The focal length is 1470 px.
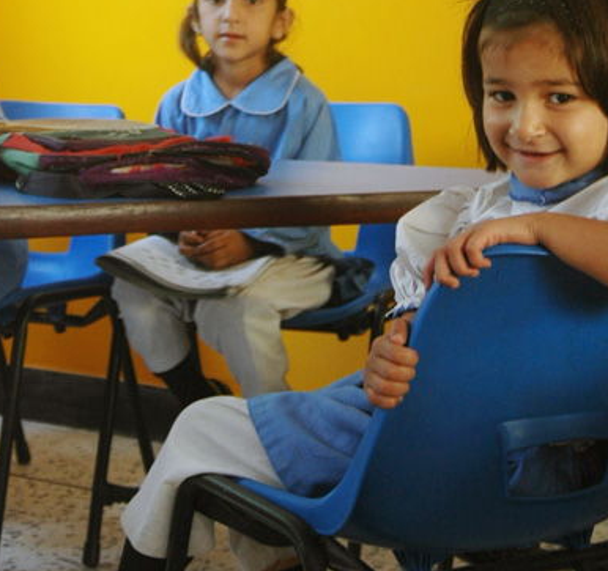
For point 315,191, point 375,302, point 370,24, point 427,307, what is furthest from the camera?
point 370,24

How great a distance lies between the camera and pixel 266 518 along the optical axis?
53.1 inches

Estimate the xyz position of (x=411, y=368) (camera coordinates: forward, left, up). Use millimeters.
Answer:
(1219, -89, -69)

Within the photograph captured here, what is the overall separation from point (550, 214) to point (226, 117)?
1693 millimetres

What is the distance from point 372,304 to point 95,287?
1.67 feet

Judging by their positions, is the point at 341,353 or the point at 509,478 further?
the point at 341,353

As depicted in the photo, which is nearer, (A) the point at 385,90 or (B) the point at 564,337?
(B) the point at 564,337

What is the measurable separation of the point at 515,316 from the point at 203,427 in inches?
14.4

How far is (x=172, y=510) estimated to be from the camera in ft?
4.74

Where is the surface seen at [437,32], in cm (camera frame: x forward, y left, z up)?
(315, -29, 54)

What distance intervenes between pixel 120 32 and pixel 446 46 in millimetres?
897

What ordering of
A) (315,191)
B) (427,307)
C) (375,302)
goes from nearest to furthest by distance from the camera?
(427,307) → (315,191) → (375,302)

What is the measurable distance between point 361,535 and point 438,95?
77.8 inches

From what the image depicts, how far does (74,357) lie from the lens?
3.80 m

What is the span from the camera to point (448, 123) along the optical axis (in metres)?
3.15

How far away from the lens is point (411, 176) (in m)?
2.27

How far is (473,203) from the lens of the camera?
1608 mm

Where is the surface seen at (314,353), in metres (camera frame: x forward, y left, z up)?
(3.40, -0.02, -0.16)

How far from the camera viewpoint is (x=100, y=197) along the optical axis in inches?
69.4

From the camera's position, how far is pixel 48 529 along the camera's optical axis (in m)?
2.81

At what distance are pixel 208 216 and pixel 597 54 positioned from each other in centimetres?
56

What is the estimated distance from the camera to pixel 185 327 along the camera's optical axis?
8.63 feet

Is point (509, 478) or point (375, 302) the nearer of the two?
point (509, 478)
